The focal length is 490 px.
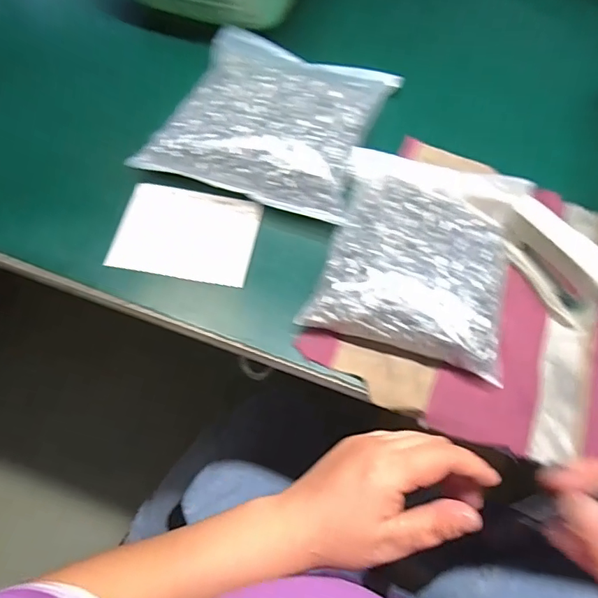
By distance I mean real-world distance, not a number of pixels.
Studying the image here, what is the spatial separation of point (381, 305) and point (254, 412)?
0.487 m

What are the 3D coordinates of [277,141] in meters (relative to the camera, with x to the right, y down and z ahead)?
(-0.018, -0.132, 0.408)

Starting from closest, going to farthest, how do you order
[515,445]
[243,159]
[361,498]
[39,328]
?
1. [361,498]
2. [515,445]
3. [243,159]
4. [39,328]

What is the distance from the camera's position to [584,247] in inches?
14.52

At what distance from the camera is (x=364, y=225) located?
0.394m

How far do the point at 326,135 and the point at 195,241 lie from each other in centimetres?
14.4

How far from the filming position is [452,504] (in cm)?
27.0

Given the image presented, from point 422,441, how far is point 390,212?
18.6 centimetres

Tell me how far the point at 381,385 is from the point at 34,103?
0.910 m

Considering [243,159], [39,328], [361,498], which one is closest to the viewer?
[361,498]

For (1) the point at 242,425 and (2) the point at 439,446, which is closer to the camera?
(2) the point at 439,446

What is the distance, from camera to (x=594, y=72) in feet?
1.800

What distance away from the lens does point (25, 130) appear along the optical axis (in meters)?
0.920

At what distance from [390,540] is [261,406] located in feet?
1.733

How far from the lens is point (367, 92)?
0.470m

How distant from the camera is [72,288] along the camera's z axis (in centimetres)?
37.8

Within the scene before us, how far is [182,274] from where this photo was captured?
40.0 centimetres

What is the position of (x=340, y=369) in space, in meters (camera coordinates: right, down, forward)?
(0.031, 0.053, 0.365)

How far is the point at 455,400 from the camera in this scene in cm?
36.5

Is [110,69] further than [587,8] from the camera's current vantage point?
Yes

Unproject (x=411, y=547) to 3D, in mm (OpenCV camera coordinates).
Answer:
(63, 139, 274)

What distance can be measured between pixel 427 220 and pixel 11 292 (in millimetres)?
931
